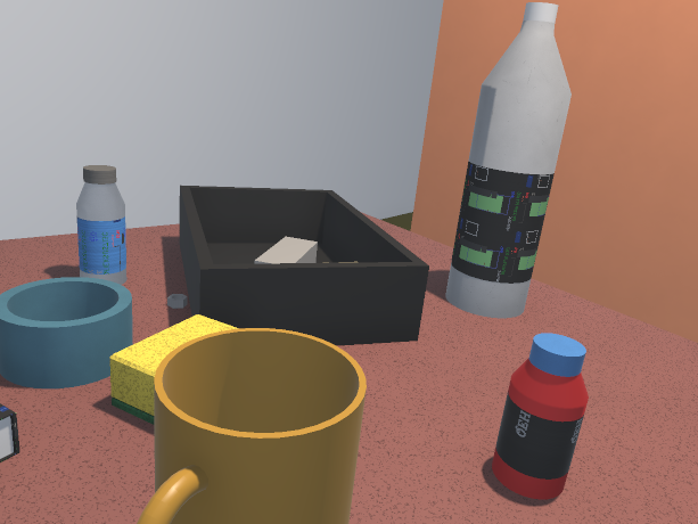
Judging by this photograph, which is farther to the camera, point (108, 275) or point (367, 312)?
point (108, 275)

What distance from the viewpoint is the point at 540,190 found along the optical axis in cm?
57.1

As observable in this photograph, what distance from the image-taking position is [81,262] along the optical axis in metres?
0.572

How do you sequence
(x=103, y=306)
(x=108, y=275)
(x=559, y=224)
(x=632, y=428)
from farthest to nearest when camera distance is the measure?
(x=559, y=224), (x=108, y=275), (x=103, y=306), (x=632, y=428)

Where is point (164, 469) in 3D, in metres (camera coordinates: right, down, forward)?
(-0.070, 0.079, 0.218)

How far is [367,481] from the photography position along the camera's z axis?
1.141 feet

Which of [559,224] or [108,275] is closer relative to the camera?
[108,275]

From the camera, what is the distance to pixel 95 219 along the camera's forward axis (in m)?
0.552

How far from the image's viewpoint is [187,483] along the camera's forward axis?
7.66 inches

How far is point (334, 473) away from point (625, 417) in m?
0.321

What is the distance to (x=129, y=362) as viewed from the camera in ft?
1.228

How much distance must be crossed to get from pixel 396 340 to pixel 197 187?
339mm

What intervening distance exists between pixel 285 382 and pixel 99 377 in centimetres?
20.6

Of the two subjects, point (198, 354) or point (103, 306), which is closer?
point (198, 354)

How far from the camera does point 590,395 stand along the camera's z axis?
0.474m

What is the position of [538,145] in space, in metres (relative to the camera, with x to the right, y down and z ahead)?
(0.182, -0.112, 0.552)

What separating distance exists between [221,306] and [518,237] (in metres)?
0.306

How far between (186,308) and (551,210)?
1.994 ft

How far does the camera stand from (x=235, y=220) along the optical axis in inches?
29.10

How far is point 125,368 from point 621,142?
726 millimetres

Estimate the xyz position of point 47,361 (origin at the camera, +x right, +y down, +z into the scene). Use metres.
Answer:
(-0.210, 0.069, 0.396)

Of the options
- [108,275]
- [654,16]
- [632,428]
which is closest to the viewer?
[632,428]

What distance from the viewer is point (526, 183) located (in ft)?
1.847
